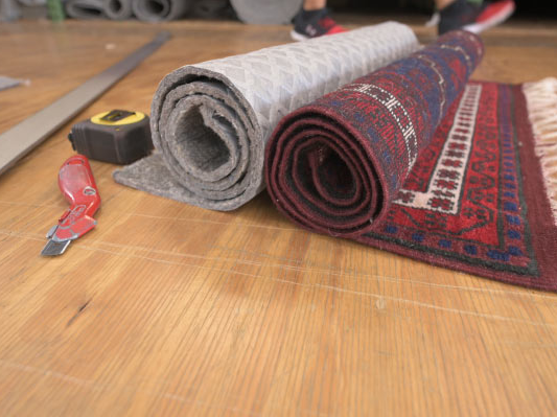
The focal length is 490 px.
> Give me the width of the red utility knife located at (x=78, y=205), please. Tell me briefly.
It measures about 1.7 inches.
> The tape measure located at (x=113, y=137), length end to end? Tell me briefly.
Best guess, 4.1 inches.
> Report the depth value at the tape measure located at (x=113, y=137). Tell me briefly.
23.3 inches.
